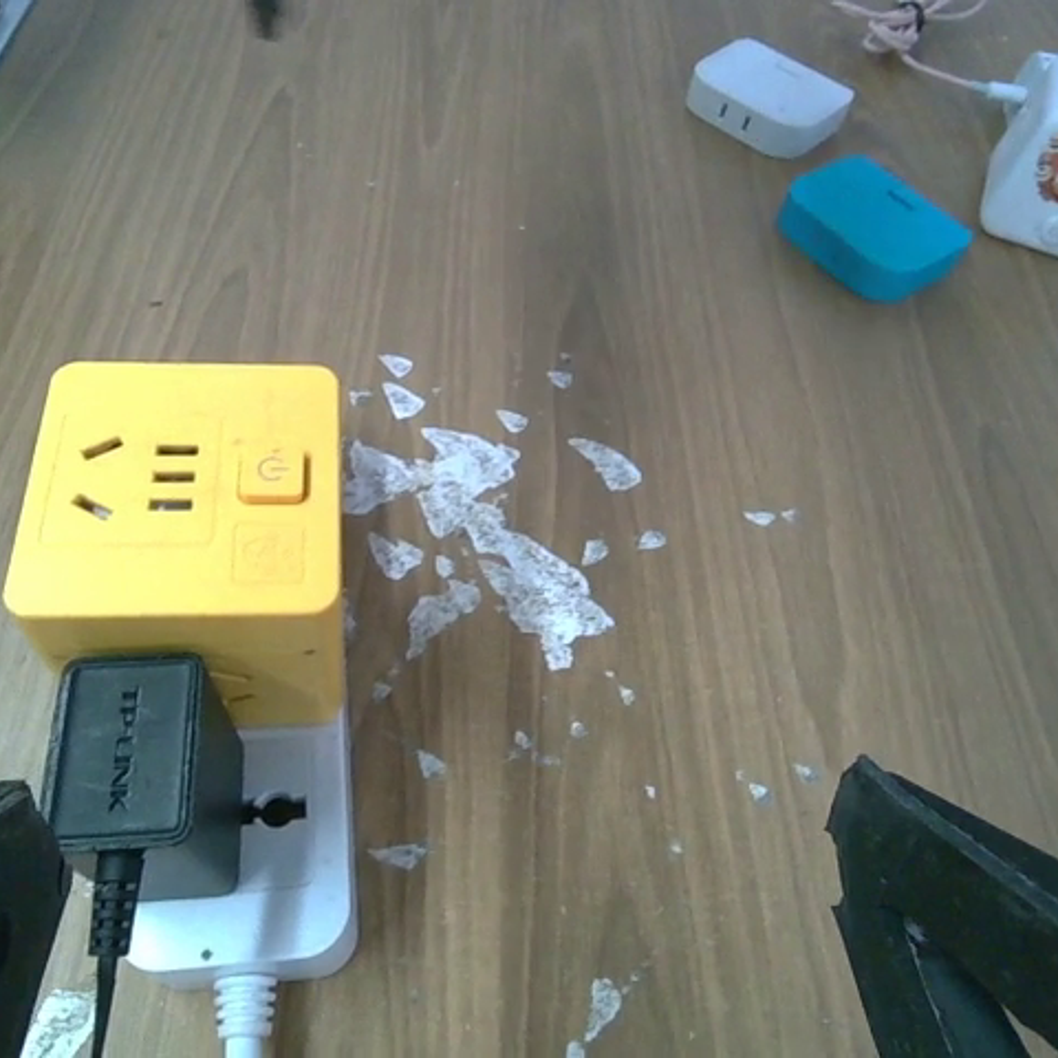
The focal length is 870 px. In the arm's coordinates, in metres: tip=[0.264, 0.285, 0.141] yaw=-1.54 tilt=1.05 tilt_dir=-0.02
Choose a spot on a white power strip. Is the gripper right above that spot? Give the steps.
White power strip: pixel (285, 926)
Going straight down, the gripper lands at: (400, 976)
Gap right in the image ≈ -0.025 m
Gap up in the image ≈ 0.005 m
Image right, in the arm's axes = (cos(yaw), sin(yaw)) = (cos(-1.54), sin(-1.54)) = (0.031, -1.000)
Image up, in the arm's axes = (-sin(yaw), cos(yaw)) = (1.000, 0.031)
Move = gap right * image right + gap up * image up = -0.025 * (0.031, -1.000) + 0.005 * (1.000, 0.031) = (0.004, 0.025) m
Goal = tip + move = (0.264, 0.285) + (0.004, 0.025) = (0.268, 0.310) m
Distance to move = sqrt(0.004^2 + 0.025^2) = 0.025 m
Lined up (within 0.02 m)? 0.025 >= 0.02, so no
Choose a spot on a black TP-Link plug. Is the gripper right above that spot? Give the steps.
Black TP-Link plug: pixel (142, 787)
Going straight down, the gripper lands at: (400, 976)
Gap right in the image ≈ -0.047 m
Gap up in the image ≈ 0.018 m
Image right, in the arm's axes = (cos(yaw), sin(yaw)) = (cos(-1.54), sin(-1.54)) = (0.031, -1.000)
Image up, in the arm's axes = (-sin(yaw), cos(yaw)) = (1.000, 0.031)
Move = gap right * image right + gap up * image up = -0.047 * (0.031, -1.000) + 0.018 * (1.000, 0.031) = (0.017, 0.048) m
Goal = tip + move = (0.264, 0.285) + (0.017, 0.048) = (0.281, 0.333) m
Distance to move = sqrt(0.017^2 + 0.048^2) = 0.051 m
Lined up (within 0.02 m)? 0.051 >= 0.02, so no
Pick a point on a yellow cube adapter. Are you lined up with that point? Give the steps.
Yellow cube adapter: pixel (181, 505)
Going straight down, the gripper lands at: (400, 976)
Gap right in the image ≈ -0.046 m
Gap up in the image ≈ 0.067 m
Image right, in the arm's axes = (cos(yaw), sin(yaw)) = (cos(-1.54), sin(-1.54)) = (0.031, -1.000)
Image up, in the arm's axes = (-sin(yaw), cos(yaw)) = (1.000, 0.031)
Move = gap right * image right + gap up * image up = -0.046 * (0.031, -1.000) + 0.067 * (1.000, 0.031) = (0.066, 0.048) m
Goal = tip + move = (0.264, 0.285) + (0.066, 0.048) = (0.330, 0.333) m
Distance to move = sqrt(0.066^2 + 0.048^2) = 0.082 m
Lined up (within 0.02 m)? 0.082 >= 0.02, so no
